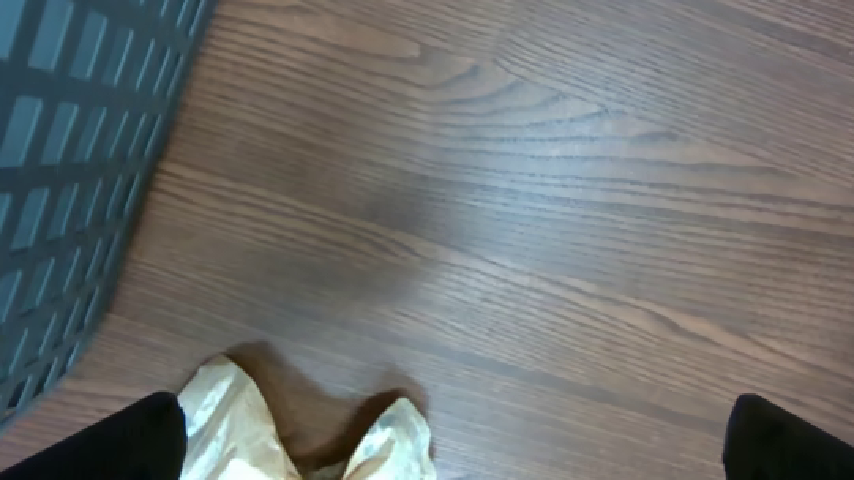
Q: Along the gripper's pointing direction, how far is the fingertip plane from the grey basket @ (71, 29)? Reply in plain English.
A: The approach-axis offset between the TCP and the grey basket is 12.8 centimetres.
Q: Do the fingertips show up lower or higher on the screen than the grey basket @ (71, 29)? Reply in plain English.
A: In the image, the fingertips appear lower than the grey basket @ (71, 29).
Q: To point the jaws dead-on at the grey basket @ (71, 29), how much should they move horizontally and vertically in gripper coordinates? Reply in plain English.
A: To center the grey basket @ (71, 29) on the tool axis, the gripper moves 13.6 centimetres to the left and 6.0 centimetres up.
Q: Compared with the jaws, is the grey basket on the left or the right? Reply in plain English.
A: The grey basket is positioned to the gripper's left.
